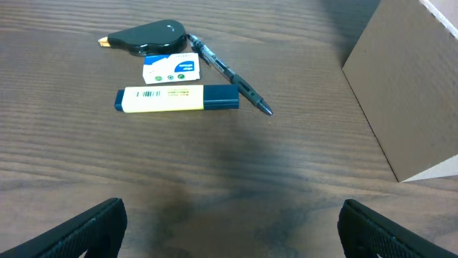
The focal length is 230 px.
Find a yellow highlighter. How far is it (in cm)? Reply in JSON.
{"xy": [175, 98], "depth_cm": 21.5}
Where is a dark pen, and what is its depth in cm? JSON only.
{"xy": [229, 74], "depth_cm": 24.2}
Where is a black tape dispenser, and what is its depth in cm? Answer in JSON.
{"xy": [149, 37], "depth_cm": 25.4}
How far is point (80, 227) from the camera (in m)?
0.068
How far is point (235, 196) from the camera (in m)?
0.186
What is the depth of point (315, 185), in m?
0.192
